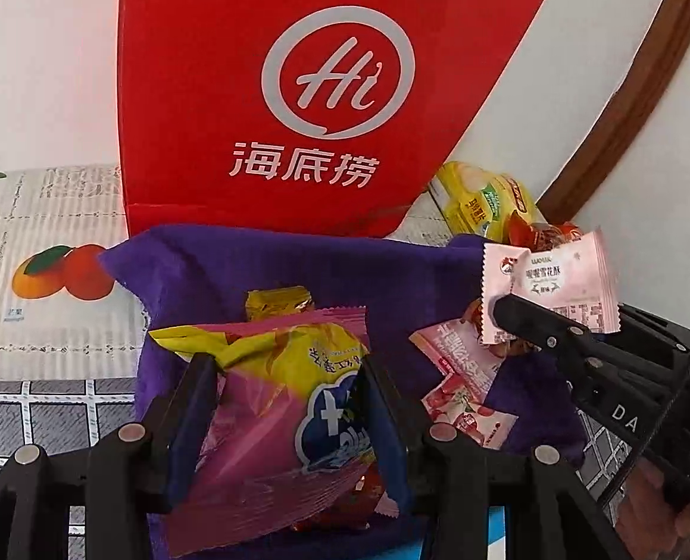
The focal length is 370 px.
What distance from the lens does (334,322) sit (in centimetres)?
12.6

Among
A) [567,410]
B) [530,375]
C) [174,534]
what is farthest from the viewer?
[530,375]

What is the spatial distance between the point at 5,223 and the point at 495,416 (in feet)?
1.347

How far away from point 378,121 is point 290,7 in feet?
0.295

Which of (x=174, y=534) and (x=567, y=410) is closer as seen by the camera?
(x=174, y=534)

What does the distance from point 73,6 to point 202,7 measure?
154 mm

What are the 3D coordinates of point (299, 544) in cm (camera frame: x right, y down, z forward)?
(-1.7, 13.4, 14.9)

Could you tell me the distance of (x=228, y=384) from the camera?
0.105 meters

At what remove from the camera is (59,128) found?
220 mm

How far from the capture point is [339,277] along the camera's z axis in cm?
27.6

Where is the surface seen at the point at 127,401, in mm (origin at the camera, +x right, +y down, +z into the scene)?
(-123, 73, 176)

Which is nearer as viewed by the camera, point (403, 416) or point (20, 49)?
point (403, 416)

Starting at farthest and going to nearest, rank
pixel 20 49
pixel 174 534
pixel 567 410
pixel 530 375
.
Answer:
pixel 530 375 > pixel 567 410 > pixel 20 49 > pixel 174 534

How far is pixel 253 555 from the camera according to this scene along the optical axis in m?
0.135

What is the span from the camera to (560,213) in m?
0.626

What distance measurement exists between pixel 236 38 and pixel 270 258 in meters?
0.149

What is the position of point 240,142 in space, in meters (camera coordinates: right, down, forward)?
(-0.057, -0.078, 0.189)

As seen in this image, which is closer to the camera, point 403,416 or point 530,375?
point 403,416

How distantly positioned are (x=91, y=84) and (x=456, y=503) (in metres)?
0.330

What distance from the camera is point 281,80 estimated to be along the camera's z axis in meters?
0.161

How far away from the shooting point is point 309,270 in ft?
0.864

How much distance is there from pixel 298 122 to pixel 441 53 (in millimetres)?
92

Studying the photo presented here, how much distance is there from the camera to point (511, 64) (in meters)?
0.348
